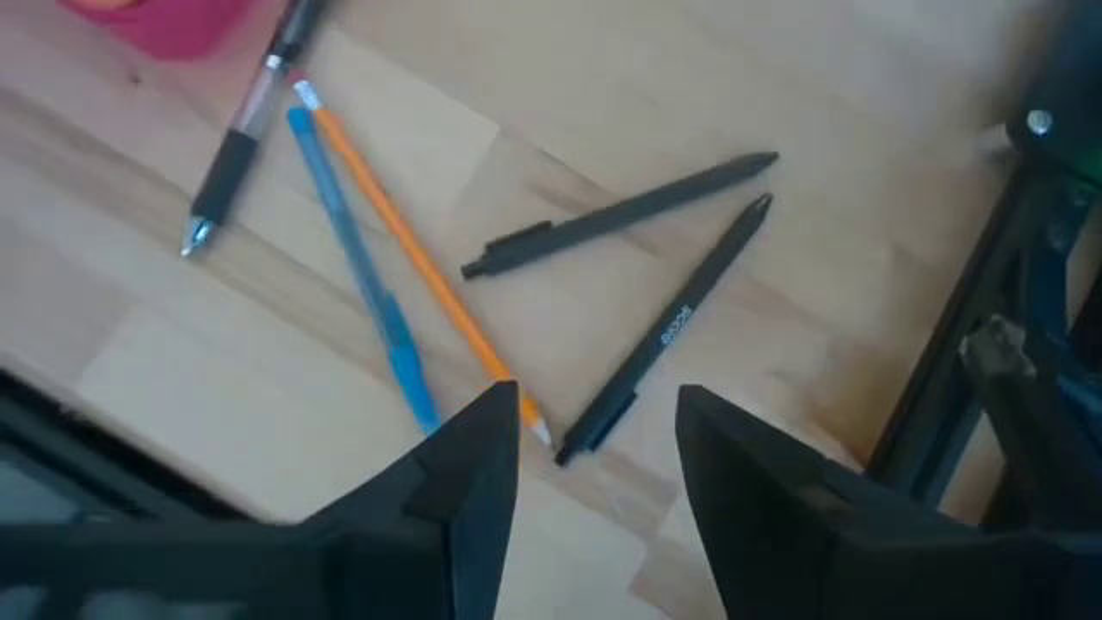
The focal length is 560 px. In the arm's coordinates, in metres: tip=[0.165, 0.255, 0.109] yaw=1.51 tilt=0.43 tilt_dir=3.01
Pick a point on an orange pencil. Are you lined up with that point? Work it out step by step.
Orange pencil: at (338, 140)
Where the gripper would land: (566, 376)
Error right in the picture ≈ -0.096 m
Error up in the picture ≈ 0.098 m
Picture right, in the arm's axes = (cos(yaw), sin(yaw)) = (cos(1.51), sin(1.51)) = (0.061, 0.998)
Picture up, in the arm's axes = (-sin(yaw), cos(yaw)) = (-0.998, 0.061)
Move = error right · picture right + error up · picture up = -0.096 · (0.061, 0.998) + 0.098 · (-0.998, 0.061) = (-0.104, -0.090) m
New position = tip + move = (0.165, 0.255) + (-0.104, -0.090) = (0.061, 0.165) m
Length of the move = √((-0.104)² + (-0.090)²) = 0.138 m
Lined up (within 0.02 m)? 0.138 ≥ 0.02, so no
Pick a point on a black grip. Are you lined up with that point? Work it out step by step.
Black grip: at (235, 155)
Where the gripper would land: (566, 376)
Error right in the picture ≈ -0.138 m
Error up in the picture ≈ 0.091 m
Picture right, in the arm's axes = (cos(yaw), sin(yaw)) = (cos(1.51), sin(1.51)) = (0.061, 0.998)
Picture up, in the arm's axes = (-sin(yaw), cos(yaw)) = (-0.998, 0.061)
Move = error right · picture right + error up · picture up = -0.138 · (0.061, 0.998) + 0.091 · (-0.998, 0.061) = (-0.099, -0.132) m
New position = tip + move = (0.165, 0.255) + (-0.099, -0.132) = (0.066, 0.123) m
Length of the move = √((-0.099)² + (-0.132)²) = 0.165 m
Lined up (within 0.02 m)? 0.165 ≥ 0.02, so no
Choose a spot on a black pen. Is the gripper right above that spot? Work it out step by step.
Black pen: at (606, 410)
Where the gripper would land: (566, 376)
Error right in the picture ≈ 0.017 m
Error up in the picture ≈ -0.014 m
Picture right, in the arm's axes = (cos(yaw), sin(yaw)) = (cos(1.51), sin(1.51)) = (0.061, 0.998)
Picture up, in the arm's axes = (-sin(yaw), cos(yaw)) = (-0.998, 0.061)
Move = error right · picture right + error up · picture up = 0.017 · (0.061, 0.998) + (-0.014) · (-0.998, 0.061) = (0.015, 0.016) m
New position = tip + move = (0.165, 0.255) + (0.015, 0.016) = (0.180, 0.271) m
Length of the move = √(0.015² + 0.016²) = 0.022 m
Lined up (within 0.02 m)? 0.022 ≥ 0.02, so no
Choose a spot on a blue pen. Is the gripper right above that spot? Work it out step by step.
Blue pen: at (381, 302)
Where the gripper would land: (566, 376)
Error right in the picture ≈ -0.077 m
Error up in the picture ≈ 0.030 m
Picture right, in the arm's axes = (cos(yaw), sin(yaw)) = (cos(1.51), sin(1.51)) = (0.061, 0.998)
Picture up, in the arm's axes = (-sin(yaw), cos(yaw)) = (-0.998, 0.061)
Move = error right · picture right + error up · picture up = -0.077 · (0.061, 0.998) + 0.030 · (-0.998, 0.061) = (-0.035, -0.075) m
New position = tip + move = (0.165, 0.255) + (-0.035, -0.075) = (0.130, 0.180) m
Length of the move = √((-0.035)² + (-0.075)²) = 0.083 m
Lined up (within 0.02 m)? 0.083 ≥ 0.02, so no
